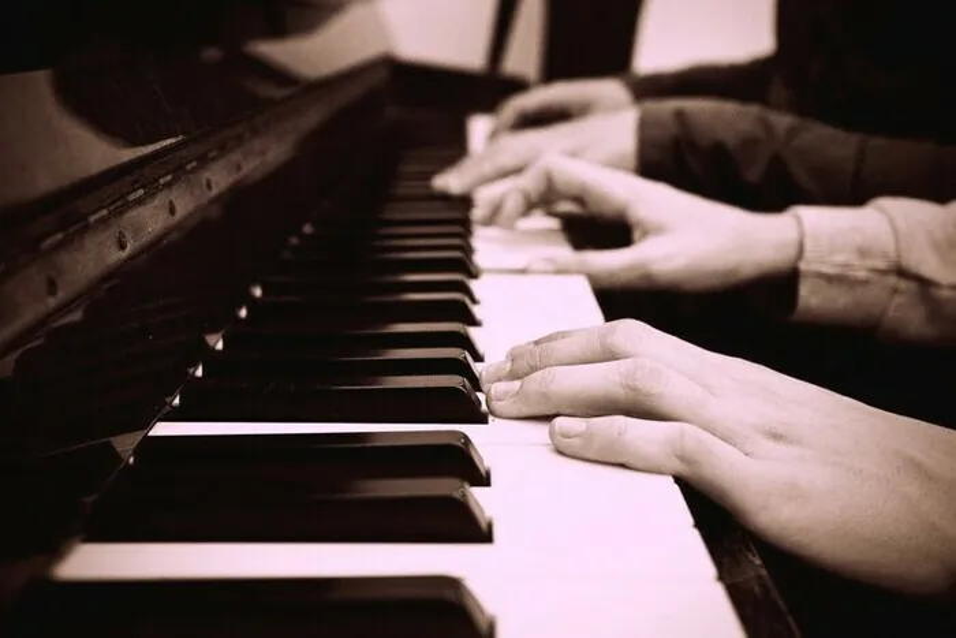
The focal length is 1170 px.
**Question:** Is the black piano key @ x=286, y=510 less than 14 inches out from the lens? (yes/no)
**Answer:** Yes.

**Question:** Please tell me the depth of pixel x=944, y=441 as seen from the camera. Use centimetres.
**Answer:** 30.7 centimetres.

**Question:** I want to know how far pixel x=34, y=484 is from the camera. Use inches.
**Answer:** 10.6 inches.

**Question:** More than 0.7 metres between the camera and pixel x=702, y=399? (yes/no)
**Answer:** No.

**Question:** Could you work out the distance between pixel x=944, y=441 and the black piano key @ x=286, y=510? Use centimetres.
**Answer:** 17.1 centimetres.

